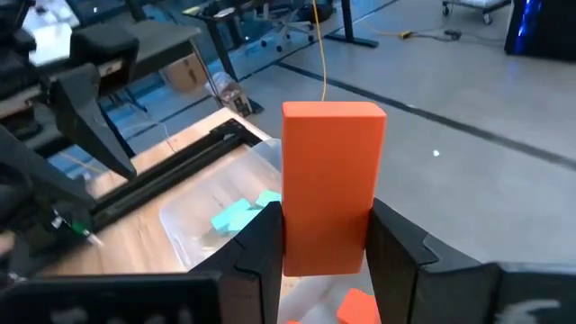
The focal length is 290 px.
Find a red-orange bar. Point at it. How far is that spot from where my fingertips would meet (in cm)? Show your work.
Where the fingertips would meet: pixel (321, 212), depth: about 10.9 cm
Red-orange bar: pixel (333, 130), depth: about 8.1 cm
Forward = object depth - fingertip depth = 8.1 - 10.9 = -2.8 cm
Right of the fingertips: about 0.1 cm
Down from the fingertips: about -2.7 cm
Straight-line distance = sqrt(forward^2 + right^2 + down^2) = sqrt((-2.8)^2 + 0.1^2 + (-2.7)^2) = 3.9 cm
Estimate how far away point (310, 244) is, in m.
0.095
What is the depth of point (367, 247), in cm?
8.4
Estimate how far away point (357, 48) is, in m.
3.126
